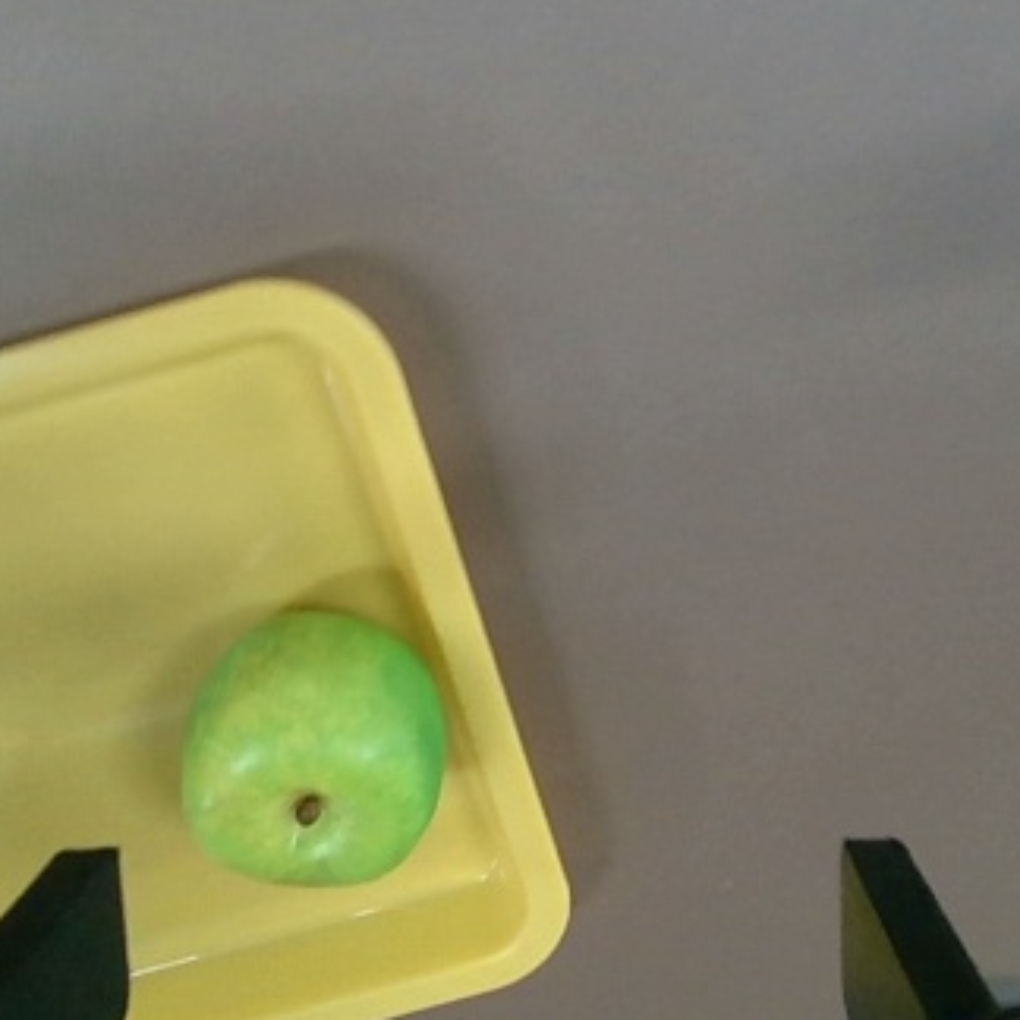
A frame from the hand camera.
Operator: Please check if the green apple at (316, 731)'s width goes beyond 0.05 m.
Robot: yes
